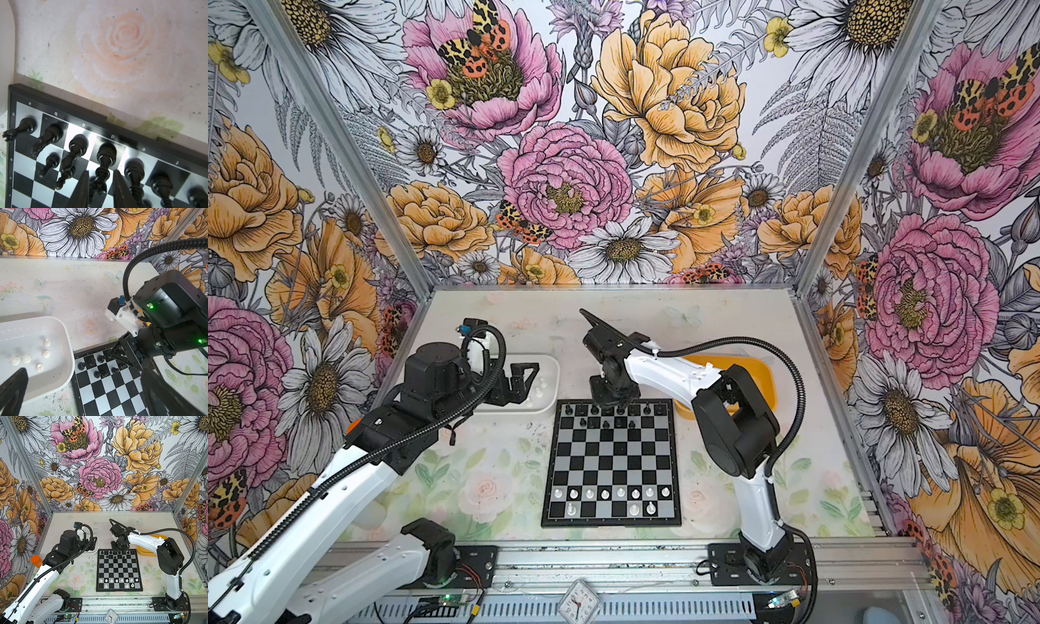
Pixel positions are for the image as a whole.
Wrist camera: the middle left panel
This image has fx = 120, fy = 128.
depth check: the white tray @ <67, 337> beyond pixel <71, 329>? no
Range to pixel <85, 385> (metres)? Roughly 0.302 metres.
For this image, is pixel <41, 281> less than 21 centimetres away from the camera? no
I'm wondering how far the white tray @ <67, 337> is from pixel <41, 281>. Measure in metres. Roughly 0.258 metres.
